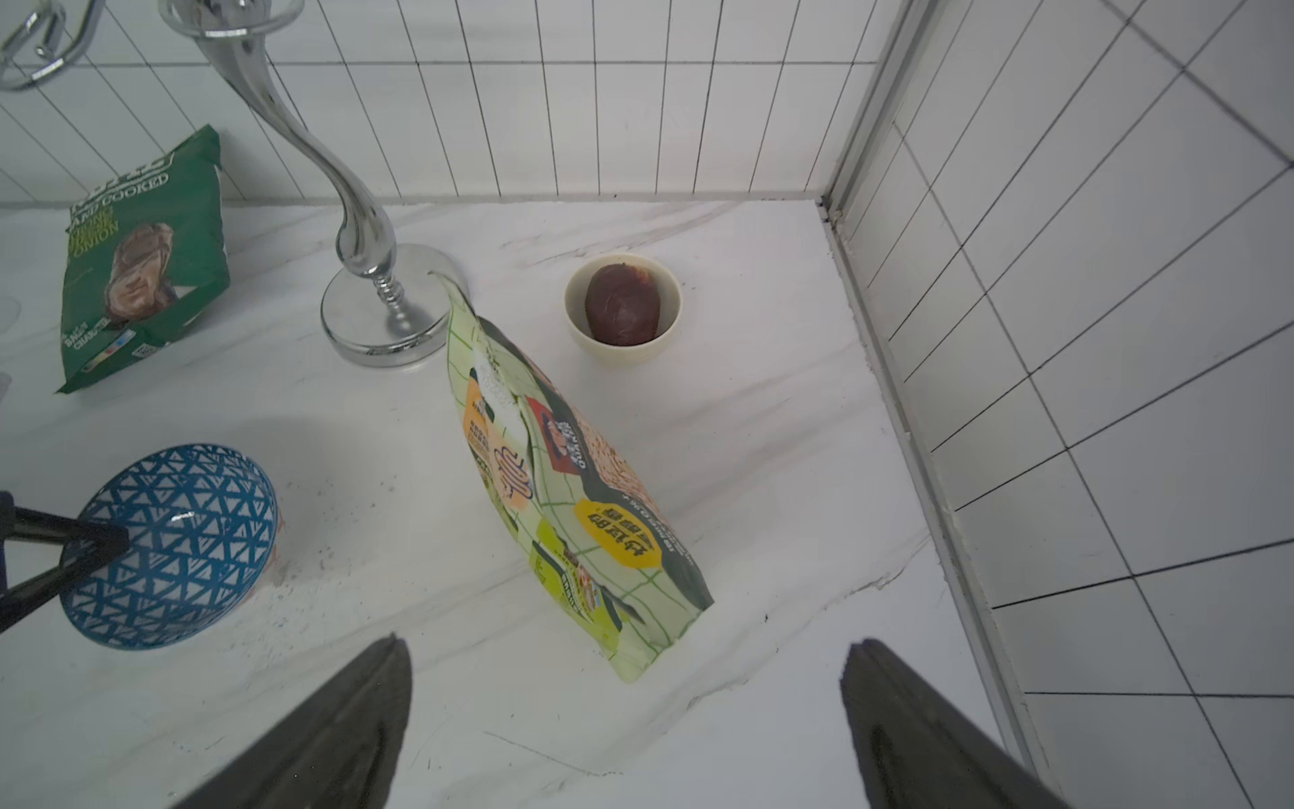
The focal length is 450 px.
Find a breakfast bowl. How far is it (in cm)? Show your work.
Position in the image: (617, 355)
Edge pixels: (565, 309), (681, 309)
Apparent size = 681 - 565 = 116 px
Real size ~ 11.0 cm
Depth = focal length * real size / apparent size = 450 * 11.0 / 116 = 42.7 cm
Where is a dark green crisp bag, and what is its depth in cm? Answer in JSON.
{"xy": [145, 276], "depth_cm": 42.1}
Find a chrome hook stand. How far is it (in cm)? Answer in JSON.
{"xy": [384, 315], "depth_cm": 46.6}
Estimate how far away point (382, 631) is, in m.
0.340
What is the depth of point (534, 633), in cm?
34.2
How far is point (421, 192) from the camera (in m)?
0.595
